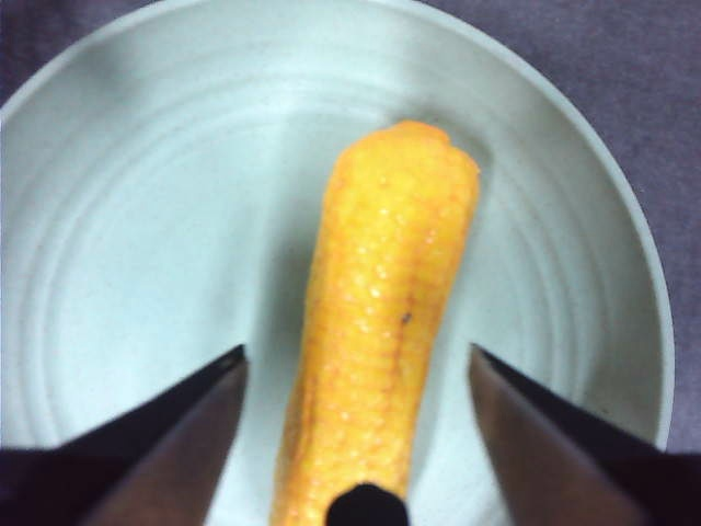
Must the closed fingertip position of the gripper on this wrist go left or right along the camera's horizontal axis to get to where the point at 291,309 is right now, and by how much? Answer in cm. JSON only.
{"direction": "left", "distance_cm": 2.1}

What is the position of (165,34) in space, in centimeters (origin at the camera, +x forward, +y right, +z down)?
(13.4, -5.2, -6.1)

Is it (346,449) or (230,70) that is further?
(230,70)

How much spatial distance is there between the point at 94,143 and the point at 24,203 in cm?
2.6

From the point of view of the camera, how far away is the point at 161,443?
0.084m

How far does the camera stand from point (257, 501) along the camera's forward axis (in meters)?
0.153

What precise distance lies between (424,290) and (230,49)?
0.086 meters

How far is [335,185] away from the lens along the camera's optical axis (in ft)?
0.400

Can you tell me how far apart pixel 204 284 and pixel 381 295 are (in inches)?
2.54

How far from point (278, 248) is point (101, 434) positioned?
0.256 ft

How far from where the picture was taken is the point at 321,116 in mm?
149

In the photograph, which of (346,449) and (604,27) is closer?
(346,449)

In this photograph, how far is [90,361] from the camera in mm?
153

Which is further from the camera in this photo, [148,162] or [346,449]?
[148,162]

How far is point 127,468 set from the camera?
7.5 centimetres

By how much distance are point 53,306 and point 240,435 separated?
0.069 m

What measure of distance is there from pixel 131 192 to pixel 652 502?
0.482ft

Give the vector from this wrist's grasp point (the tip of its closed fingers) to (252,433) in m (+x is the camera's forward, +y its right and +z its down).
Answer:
(0.019, -0.033, 0.027)

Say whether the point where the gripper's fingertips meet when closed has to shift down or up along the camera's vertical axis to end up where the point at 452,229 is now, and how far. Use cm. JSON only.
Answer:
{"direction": "up", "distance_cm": 3.4}

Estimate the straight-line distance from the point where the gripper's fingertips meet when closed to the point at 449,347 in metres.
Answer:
0.034

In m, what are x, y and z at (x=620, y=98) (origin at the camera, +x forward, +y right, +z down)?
(0.156, 0.082, -0.051)

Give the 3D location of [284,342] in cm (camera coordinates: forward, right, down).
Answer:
(15.2, -2.3, 2.5)

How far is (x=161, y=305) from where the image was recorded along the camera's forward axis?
0.153 metres

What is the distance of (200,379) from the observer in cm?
10.6

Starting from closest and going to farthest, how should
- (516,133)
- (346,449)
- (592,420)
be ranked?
(592,420) < (346,449) < (516,133)

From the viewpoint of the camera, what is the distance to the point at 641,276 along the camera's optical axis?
13.2 centimetres

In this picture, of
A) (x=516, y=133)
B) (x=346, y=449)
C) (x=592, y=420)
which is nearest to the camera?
(x=592, y=420)
